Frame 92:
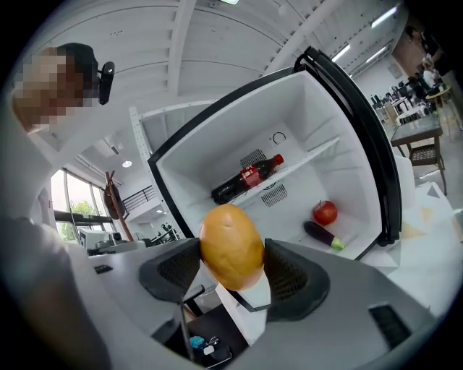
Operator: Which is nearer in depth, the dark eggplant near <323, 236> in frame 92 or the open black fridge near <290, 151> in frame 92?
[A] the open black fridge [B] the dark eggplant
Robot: [B]
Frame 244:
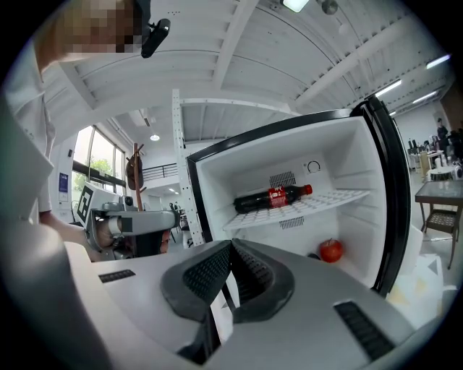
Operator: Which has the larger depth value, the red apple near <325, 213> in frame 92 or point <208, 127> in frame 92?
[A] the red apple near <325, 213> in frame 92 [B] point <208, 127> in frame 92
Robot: [A]
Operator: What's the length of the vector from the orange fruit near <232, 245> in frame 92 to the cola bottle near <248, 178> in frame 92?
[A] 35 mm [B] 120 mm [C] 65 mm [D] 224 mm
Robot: [D]
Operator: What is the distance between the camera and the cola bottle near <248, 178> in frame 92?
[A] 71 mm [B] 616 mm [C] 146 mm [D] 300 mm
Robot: [D]
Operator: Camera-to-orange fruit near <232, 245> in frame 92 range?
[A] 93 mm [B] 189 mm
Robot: [A]
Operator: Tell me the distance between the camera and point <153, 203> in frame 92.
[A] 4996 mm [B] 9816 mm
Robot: [A]
